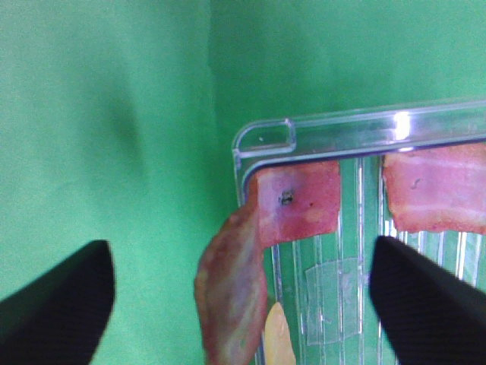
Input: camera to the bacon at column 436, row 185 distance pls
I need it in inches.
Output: 7.2
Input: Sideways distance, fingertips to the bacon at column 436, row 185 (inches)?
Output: right 3.7
